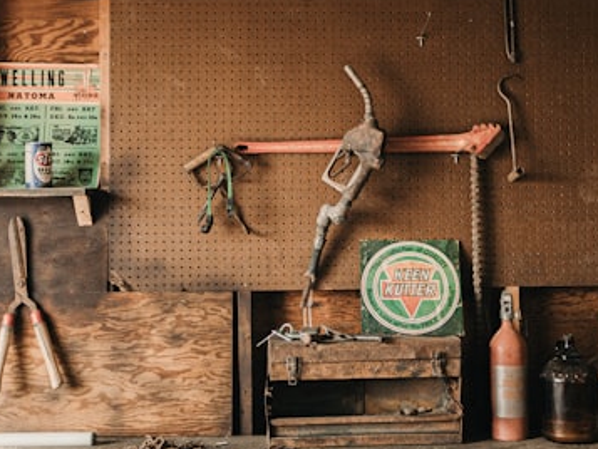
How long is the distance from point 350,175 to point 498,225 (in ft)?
1.58

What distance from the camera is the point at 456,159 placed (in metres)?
3.11

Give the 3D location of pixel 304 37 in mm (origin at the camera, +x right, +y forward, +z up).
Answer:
(17, 3130, 579)

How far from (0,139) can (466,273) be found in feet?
4.89

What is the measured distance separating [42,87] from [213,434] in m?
1.19

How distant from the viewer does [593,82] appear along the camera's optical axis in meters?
3.12

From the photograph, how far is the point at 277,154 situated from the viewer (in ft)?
10.3

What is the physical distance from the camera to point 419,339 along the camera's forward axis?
3037 millimetres

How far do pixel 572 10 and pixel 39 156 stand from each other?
1.69 metres

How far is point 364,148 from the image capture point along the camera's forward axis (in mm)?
3009

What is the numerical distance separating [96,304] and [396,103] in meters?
1.10

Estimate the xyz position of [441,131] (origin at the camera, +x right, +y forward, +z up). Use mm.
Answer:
(441, 3117, 288)

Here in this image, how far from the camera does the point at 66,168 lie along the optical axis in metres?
3.20

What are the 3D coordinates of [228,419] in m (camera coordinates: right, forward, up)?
(-0.21, 3.16, -0.58)

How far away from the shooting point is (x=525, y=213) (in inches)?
123

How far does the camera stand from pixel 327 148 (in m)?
3.08

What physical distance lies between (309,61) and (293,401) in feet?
3.40

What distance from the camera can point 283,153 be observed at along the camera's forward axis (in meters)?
3.12
